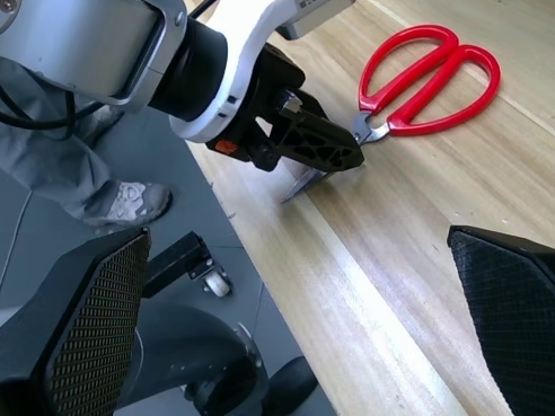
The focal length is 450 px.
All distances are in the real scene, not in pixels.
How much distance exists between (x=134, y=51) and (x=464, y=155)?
0.207 metres

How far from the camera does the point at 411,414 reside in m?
0.230

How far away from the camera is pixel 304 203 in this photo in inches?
11.93

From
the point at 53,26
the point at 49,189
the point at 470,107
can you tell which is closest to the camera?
the point at 53,26

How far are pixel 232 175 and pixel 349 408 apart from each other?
17.7cm

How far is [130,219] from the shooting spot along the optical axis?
4.038ft

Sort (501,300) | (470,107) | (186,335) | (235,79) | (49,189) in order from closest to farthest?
(501,300)
(235,79)
(470,107)
(186,335)
(49,189)

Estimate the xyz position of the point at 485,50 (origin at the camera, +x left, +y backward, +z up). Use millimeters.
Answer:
(-144, -310, 109)

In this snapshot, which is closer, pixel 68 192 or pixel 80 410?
pixel 80 410

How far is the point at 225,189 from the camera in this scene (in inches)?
12.98

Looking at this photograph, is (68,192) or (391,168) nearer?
(391,168)

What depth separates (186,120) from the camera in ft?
0.751

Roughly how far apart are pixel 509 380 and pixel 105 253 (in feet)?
0.251

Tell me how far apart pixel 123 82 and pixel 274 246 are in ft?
0.477

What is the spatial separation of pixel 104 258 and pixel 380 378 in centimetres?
20.2

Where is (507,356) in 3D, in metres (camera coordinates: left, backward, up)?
(-0.042, -0.083, -0.027)

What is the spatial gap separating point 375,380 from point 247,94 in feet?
0.545

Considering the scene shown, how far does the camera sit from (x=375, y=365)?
0.802 ft

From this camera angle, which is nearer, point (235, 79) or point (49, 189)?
point (235, 79)

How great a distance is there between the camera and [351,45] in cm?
36.0

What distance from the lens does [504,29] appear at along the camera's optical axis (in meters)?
0.323

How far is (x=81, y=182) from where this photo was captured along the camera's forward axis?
45.18 inches

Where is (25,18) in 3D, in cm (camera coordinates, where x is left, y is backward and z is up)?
(10.0, -16.8, 7.5)
